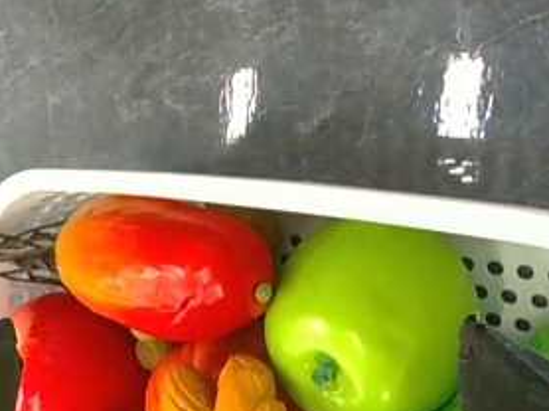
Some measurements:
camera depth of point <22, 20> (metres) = 0.467
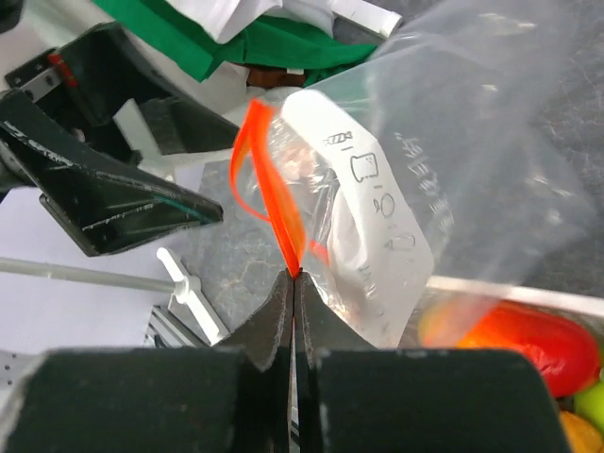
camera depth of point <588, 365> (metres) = 0.202
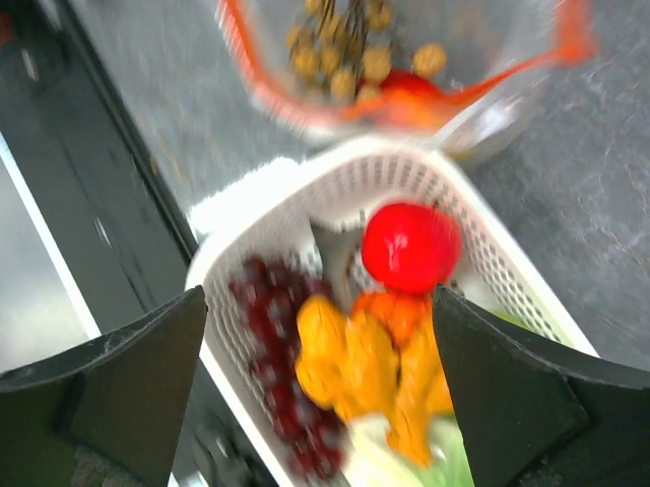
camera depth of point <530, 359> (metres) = 0.082
